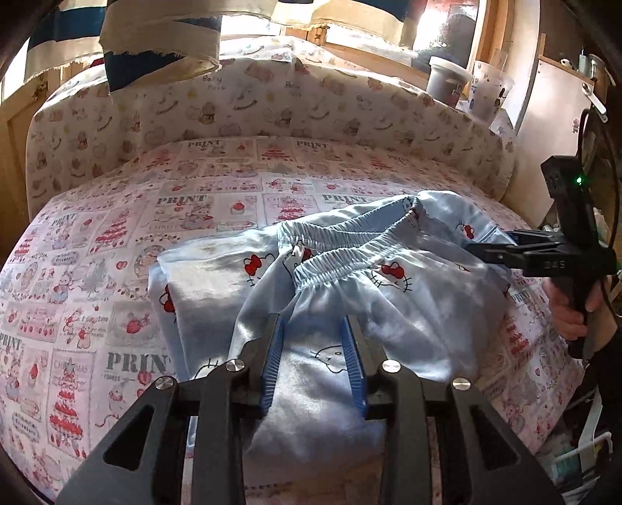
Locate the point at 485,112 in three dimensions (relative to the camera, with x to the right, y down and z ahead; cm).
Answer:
(42.9, -35.7, 37.8)

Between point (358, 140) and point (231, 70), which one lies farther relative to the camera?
point (358, 140)

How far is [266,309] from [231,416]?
0.218 feet

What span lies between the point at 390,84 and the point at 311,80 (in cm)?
15.1

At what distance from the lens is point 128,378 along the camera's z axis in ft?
0.300

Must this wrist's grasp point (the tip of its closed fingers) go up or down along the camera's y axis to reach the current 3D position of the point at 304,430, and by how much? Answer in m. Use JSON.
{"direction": "down", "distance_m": 0.033}

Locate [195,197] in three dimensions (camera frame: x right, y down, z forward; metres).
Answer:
(-0.116, -0.063, 0.218)

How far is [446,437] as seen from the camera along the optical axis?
0.158 ft

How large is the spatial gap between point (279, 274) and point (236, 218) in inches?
3.80

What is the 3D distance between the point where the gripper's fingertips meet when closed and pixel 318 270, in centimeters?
2.9

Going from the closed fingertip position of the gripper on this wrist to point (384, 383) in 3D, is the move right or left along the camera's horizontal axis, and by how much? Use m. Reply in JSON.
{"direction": "right", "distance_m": 0.025}

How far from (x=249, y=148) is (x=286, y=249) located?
256 mm

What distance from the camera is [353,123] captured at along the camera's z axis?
374mm

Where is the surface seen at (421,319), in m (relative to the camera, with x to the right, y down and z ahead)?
(0.061, 0.032, 0.117)

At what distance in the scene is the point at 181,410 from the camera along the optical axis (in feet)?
0.189

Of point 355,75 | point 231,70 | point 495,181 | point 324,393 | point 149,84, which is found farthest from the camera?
point 495,181

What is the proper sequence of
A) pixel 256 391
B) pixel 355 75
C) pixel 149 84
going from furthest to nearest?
pixel 355 75 → pixel 149 84 → pixel 256 391

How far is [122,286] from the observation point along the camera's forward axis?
0.430 feet

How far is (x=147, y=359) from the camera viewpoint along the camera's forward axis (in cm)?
10.3

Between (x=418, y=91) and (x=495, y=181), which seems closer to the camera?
(x=418, y=91)

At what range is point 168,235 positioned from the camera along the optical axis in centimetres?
17.4

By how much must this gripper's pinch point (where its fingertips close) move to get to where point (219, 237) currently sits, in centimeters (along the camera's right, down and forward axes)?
(-5.9, -4.9, 1.9)

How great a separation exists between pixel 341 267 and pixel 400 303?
40 millimetres

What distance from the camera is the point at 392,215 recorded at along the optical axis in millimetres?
183

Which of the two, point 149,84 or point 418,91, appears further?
point 418,91

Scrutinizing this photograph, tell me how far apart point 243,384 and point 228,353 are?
0.038 m

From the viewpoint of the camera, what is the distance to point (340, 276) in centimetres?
13.2
